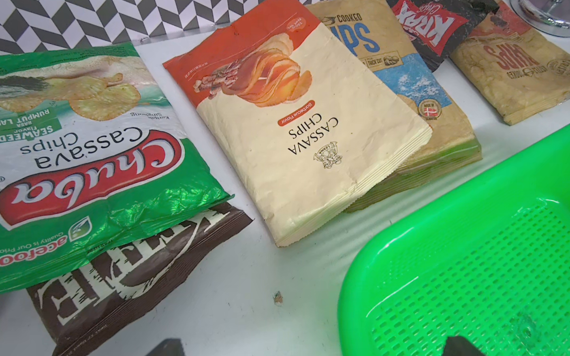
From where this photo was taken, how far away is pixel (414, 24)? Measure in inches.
17.7in
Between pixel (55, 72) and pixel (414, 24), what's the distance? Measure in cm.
51.7cm
